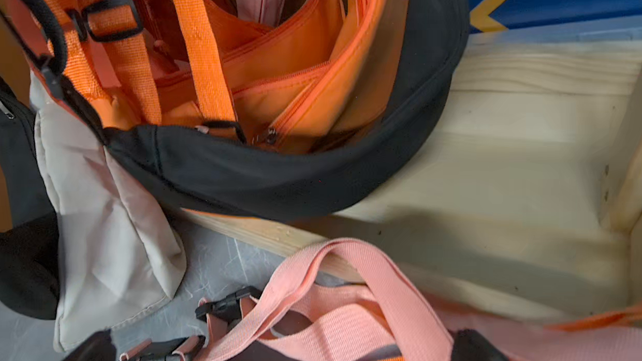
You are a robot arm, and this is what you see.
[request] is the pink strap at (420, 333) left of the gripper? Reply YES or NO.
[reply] NO.
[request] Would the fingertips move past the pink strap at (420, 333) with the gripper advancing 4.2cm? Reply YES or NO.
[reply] NO.
